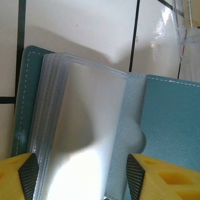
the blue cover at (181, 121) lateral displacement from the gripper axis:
Right: 6.3 cm.
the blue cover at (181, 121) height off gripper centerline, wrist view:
Up: 1.5 cm.
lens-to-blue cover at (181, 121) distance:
10.4 cm.
